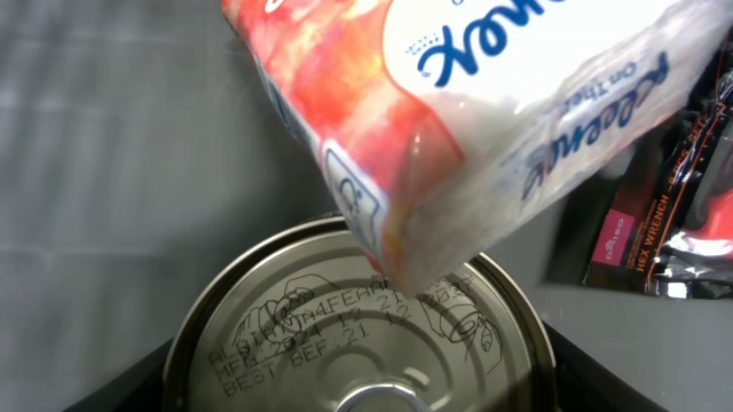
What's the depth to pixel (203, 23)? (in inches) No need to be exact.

It's 4 inches away.

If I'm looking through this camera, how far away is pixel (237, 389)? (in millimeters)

Maybe 66 millimeters.

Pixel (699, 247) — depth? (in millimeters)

Roughly 106 millimeters.

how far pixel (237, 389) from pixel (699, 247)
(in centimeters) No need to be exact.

approx 13 centimeters

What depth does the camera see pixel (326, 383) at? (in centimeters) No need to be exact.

Maybe 7 centimeters.

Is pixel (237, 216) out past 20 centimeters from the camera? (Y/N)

N.

